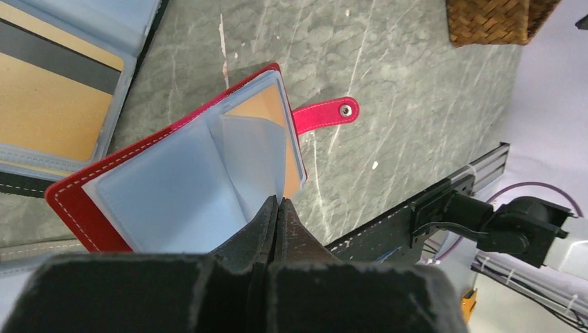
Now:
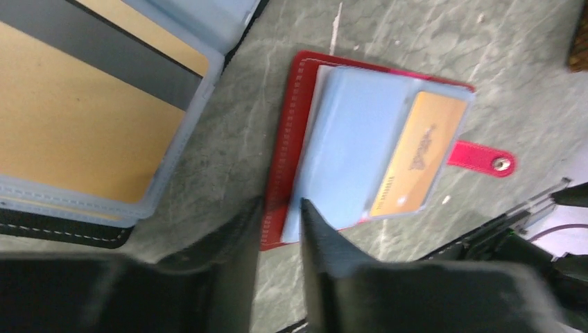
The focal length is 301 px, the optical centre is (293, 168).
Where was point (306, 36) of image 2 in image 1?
[199, 40]
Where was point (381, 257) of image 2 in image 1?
[324, 220]
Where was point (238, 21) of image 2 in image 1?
[140, 33]
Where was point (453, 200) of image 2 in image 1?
[383, 166]
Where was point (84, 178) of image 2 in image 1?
[47, 143]
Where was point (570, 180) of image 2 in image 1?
[509, 144]
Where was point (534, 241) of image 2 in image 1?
[494, 205]
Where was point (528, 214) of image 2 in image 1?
[471, 177]
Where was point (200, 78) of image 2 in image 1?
[119, 72]
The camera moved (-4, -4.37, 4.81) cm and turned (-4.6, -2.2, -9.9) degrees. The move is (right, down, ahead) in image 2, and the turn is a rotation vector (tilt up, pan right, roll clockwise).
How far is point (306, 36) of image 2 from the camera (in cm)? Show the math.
In image 1: (199, 40)
Lens distortion: small
With the camera's turn undone = (199, 40) rotated by (4.6, 2.2, 9.9) degrees = (234, -2)
Parallax in x = 234 - 306 = -72 px
Pixels from centre = 234 - 293 = -59 px
Depth = (focal length * move right - pixels from centre * move ahead) / parallax = (301 * (-4) - (-59) * 4.81) / (-72) = (-1204 - (-283.79)) / (-72) = -920.21 / (-72) = 12.8 cm
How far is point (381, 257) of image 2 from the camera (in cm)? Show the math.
In image 1: (324, 220)
Lens distortion: small
With the camera's turn undone = (324, 220) rotated by (4.6, 2.2, 9.9) degrees = (328, 201)
Parallax in y = 201 - 257 = -56 px
Pixels from centre = 201 - 168 = 33 px
Depth = (focal length * move down - pixels from centre * move ahead) / parallax = (301 * (-4.37) - 33 * 4.81) / (-56) = (-1315.37 - 158.73) / (-56) = -1474.1 / (-56) = 26.3 cm
